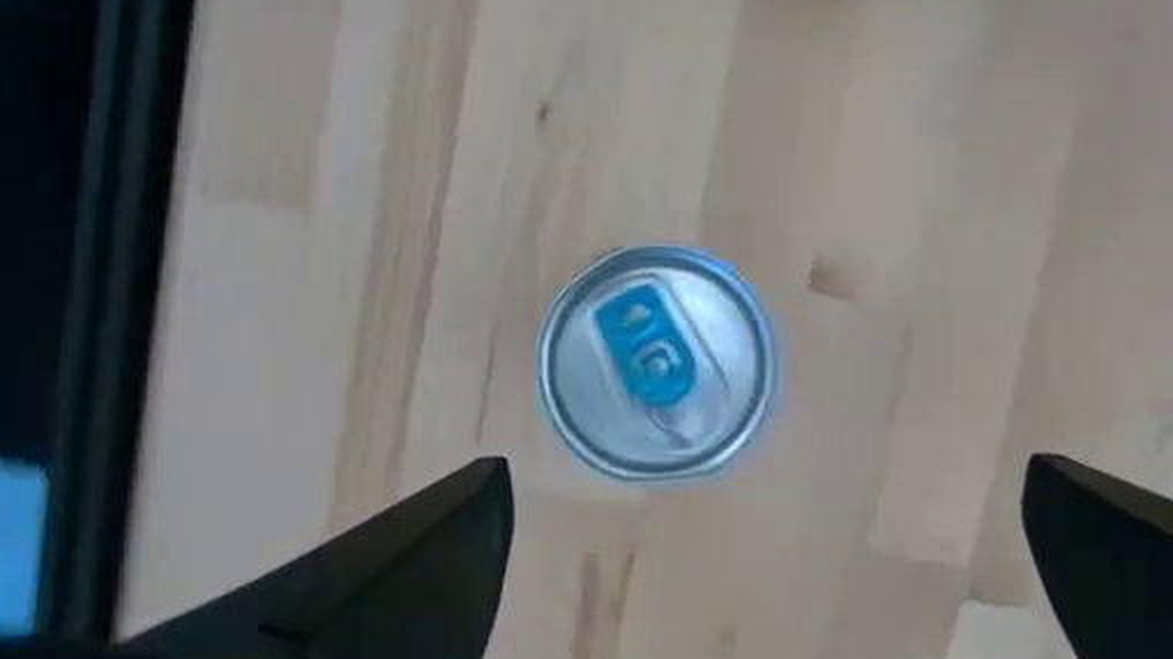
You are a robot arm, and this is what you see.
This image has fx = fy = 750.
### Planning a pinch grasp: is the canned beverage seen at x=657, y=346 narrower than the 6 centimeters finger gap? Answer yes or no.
No

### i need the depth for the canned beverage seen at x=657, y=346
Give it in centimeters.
Around 28.8 centimeters

